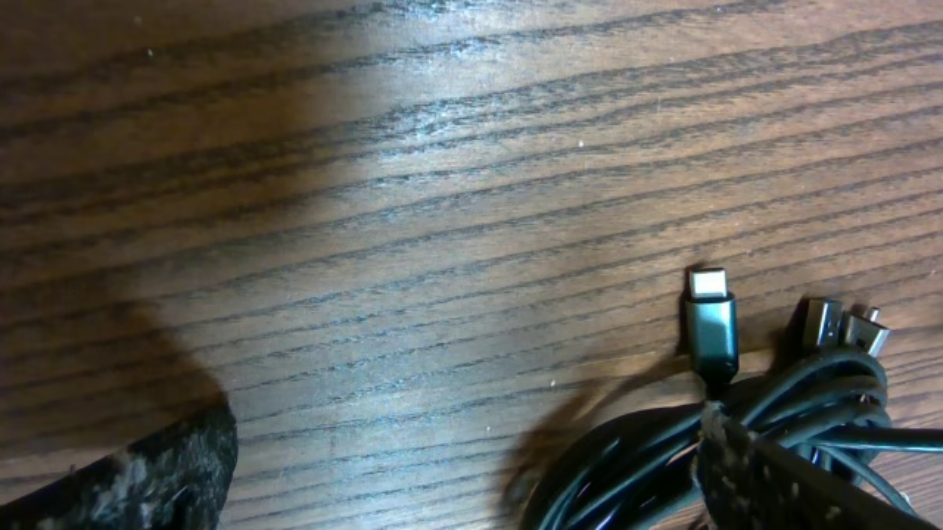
Q1. Tell me the up/down offset of the small connector at 709,304 relative to the end effector's line of sight in the wrist image.
A1. 0.4 inches up.

Q2. In gripper-forward terms, how far away is the small connector at 709,304 from the tips?
A2. About 1.3 inches.

Q3. Is the small connector at 709,304 located at the right of the gripper, in this picture? (Y/N)
A3. Y.

